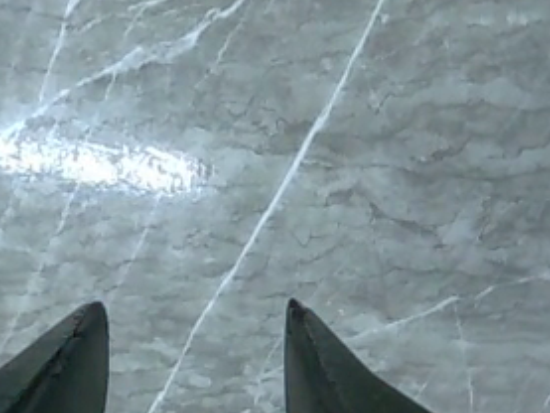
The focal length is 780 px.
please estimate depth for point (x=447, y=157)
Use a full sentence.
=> From where the picture was taken, point (x=447, y=157) is about 305 millimeters away.
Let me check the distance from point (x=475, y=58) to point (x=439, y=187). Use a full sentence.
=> The 3D distance between point (x=475, y=58) and point (x=439, y=187) comes to 51 millimeters.
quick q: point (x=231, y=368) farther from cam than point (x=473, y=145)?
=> yes
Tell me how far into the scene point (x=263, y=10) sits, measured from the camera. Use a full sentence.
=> The camera depth at point (x=263, y=10) is 293 millimeters.
